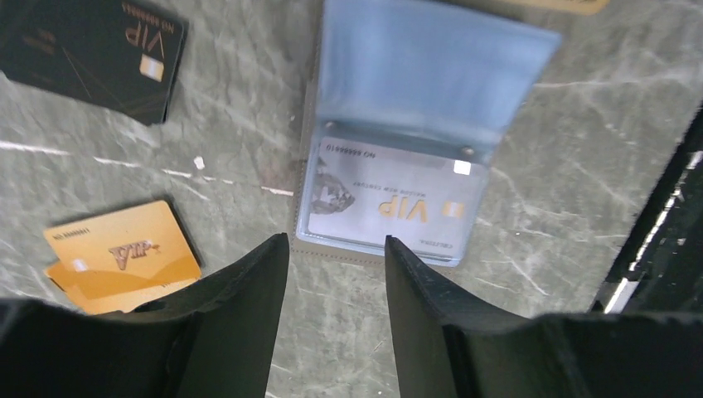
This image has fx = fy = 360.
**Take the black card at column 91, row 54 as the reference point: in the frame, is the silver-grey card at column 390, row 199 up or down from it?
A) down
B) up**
A

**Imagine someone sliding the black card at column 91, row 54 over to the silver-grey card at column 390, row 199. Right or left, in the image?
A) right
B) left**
A

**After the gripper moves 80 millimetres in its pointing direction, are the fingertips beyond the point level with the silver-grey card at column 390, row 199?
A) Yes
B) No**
A

